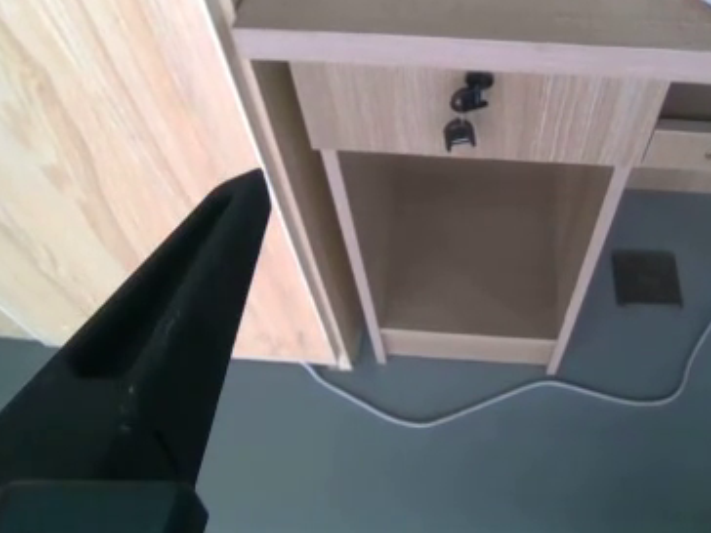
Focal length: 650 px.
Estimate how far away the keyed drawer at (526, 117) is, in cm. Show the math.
Actual size: about 27.3 cm
Opposite edges: (301, 106), (652, 124)
Size in the image = sqrt((652 - 301)^2 + (124 - 106)^2) = 351 px
Distance from the camera = focal length * actual size / size in the image = 650 * 27.3 / 351 = 50.6 cm
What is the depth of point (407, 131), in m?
0.518
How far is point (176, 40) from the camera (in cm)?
43.4
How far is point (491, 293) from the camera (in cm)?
95.2
